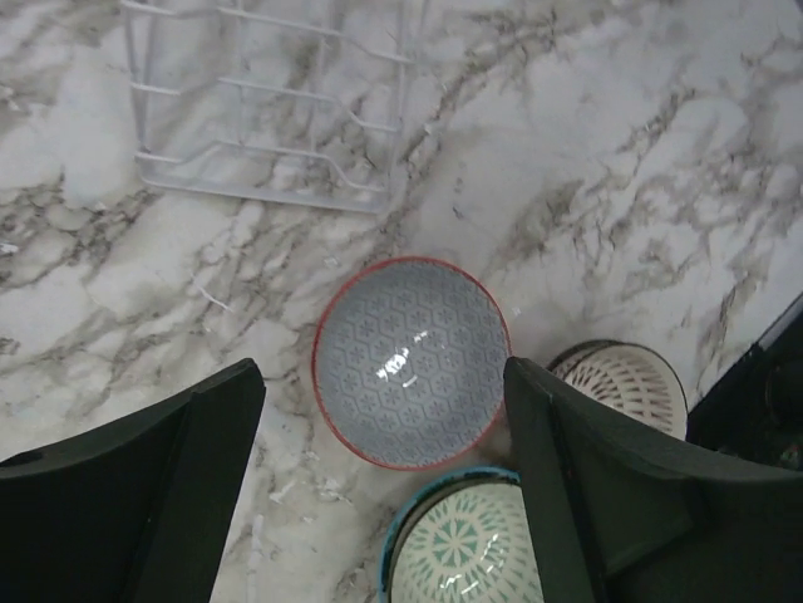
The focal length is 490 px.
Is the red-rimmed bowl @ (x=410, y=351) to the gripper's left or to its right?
right
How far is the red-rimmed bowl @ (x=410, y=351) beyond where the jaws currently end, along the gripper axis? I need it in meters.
0.082 meters
